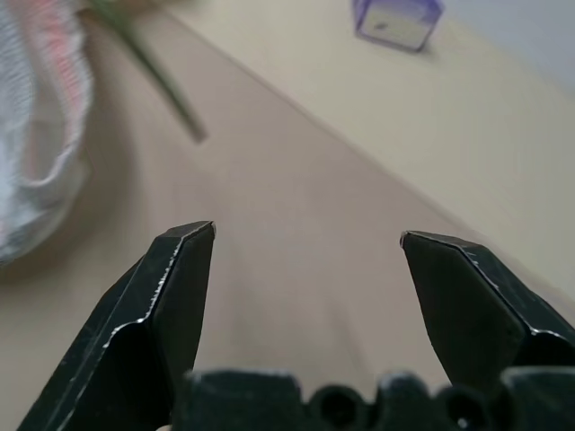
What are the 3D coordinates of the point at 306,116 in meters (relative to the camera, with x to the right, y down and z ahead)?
(0.021, -0.092, 0.332)

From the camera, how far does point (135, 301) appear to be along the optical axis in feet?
0.20

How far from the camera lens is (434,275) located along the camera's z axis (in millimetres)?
85

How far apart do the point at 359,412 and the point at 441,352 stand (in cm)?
3.2

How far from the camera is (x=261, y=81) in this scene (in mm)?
342

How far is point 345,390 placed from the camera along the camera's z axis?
61 mm

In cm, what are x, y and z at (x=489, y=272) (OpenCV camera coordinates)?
(4.0, 1.1, 6.8)

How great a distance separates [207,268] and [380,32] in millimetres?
437

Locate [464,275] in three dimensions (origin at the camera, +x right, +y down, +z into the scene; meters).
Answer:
(0.037, 0.012, 0.072)

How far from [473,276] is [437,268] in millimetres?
14

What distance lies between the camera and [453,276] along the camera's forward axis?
7.6 cm

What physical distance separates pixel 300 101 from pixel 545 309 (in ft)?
1.02

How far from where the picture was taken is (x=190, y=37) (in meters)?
0.35

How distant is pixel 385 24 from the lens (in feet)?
1.39

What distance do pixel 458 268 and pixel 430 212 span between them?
247 mm

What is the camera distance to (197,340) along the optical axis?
79mm

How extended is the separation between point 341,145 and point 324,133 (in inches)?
0.77

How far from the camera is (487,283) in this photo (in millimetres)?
66
